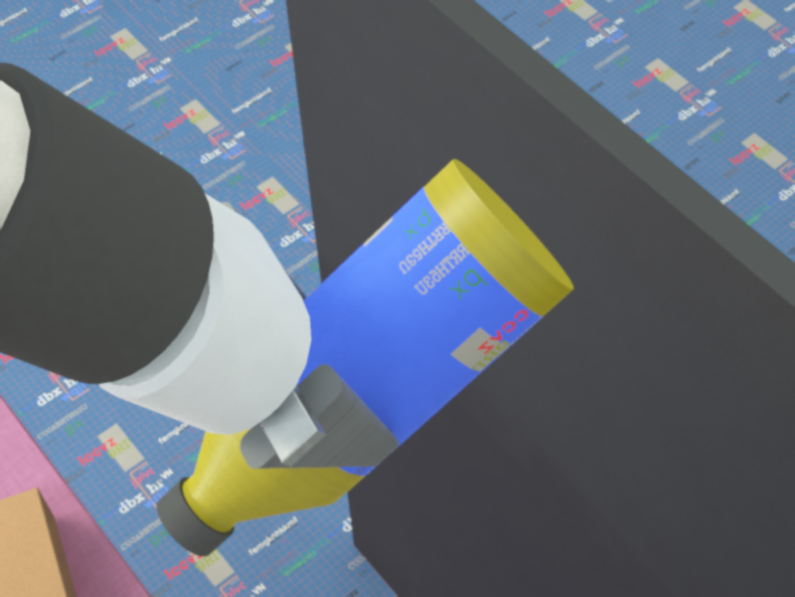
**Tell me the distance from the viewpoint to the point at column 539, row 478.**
Somewhere near 1038 millimeters.

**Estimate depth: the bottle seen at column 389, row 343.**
474 millimeters, roughly.

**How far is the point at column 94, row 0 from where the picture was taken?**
I'd estimate 2267 millimeters.

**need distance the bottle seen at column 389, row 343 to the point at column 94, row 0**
~1938 millimeters

